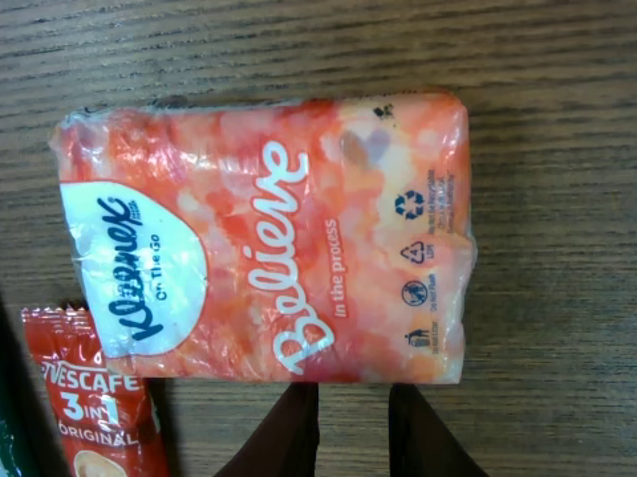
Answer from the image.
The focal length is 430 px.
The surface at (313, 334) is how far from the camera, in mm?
It's 78 mm away.
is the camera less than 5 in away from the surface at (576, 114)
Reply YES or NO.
YES.
